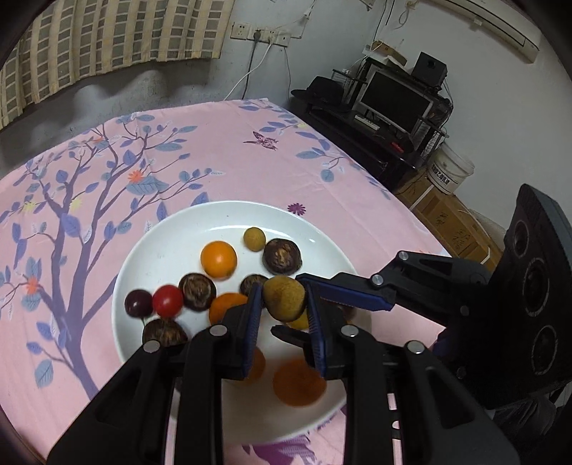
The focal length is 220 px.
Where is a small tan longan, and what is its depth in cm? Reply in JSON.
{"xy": [254, 239], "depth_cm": 24.5}
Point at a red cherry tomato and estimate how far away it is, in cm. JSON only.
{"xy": [167, 301], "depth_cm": 16.2}
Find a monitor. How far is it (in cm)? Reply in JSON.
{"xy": [397, 98], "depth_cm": 102.6}
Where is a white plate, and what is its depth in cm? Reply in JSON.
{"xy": [229, 222], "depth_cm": 26.1}
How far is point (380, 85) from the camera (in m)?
1.06
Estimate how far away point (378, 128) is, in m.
0.97
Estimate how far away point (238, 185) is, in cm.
32.5
